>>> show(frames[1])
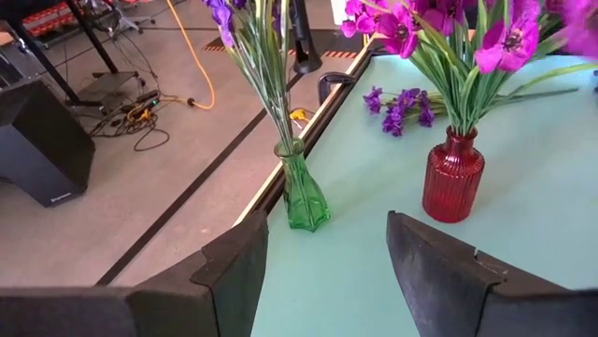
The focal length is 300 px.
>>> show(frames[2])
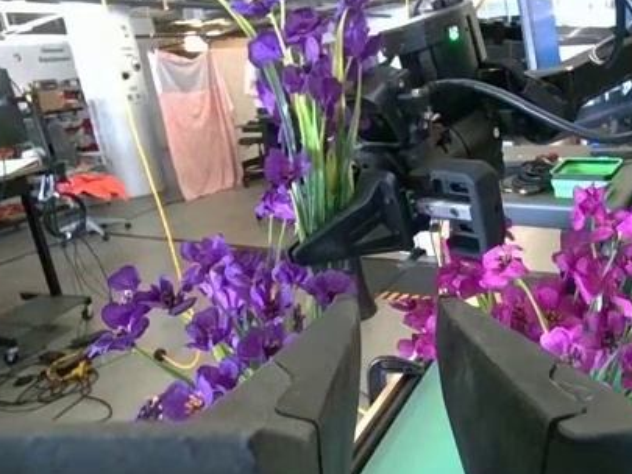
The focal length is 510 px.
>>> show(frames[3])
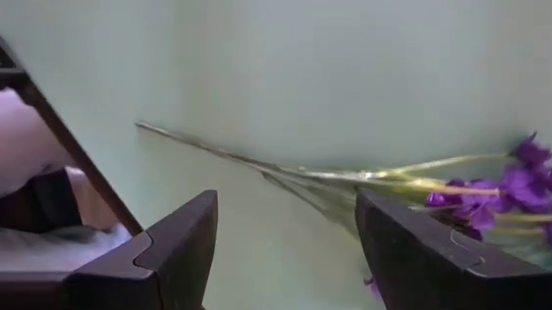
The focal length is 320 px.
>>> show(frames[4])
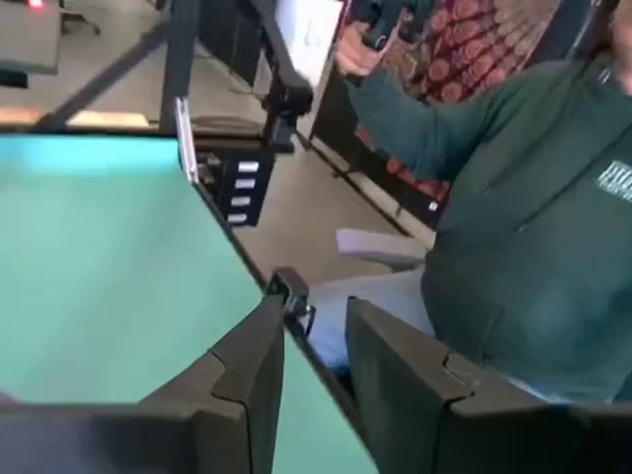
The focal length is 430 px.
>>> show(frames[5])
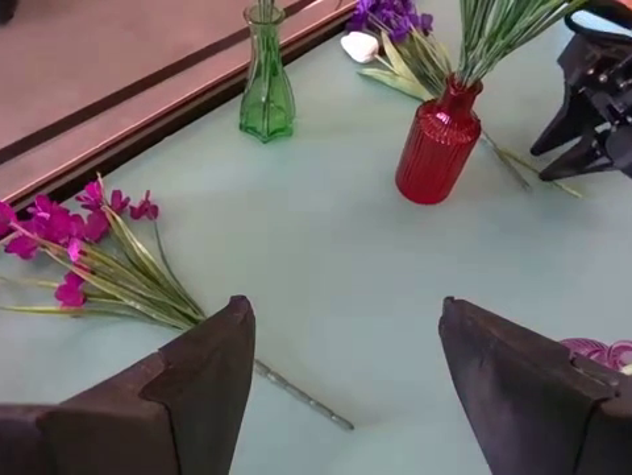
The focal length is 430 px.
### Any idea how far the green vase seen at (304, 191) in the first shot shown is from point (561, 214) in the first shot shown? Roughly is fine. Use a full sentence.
As the crow flies, the green vase seen at (304, 191) in the first shot shown to point (561, 214) in the first shot shown is 31 cm.

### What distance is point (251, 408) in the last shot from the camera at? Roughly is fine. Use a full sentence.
Measured from the camera, point (251, 408) in the last shot is 32 cm away.

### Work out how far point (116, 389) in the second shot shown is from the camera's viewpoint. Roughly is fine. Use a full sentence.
In camera coordinates, point (116, 389) in the second shot shown has a depth of 241 cm.

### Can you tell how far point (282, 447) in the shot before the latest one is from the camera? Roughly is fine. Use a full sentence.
Point (282, 447) in the shot before the latest one sits 38 cm from the camera.

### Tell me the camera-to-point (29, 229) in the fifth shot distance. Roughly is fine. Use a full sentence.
Measured from the camera, point (29, 229) in the fifth shot is 32 cm away.

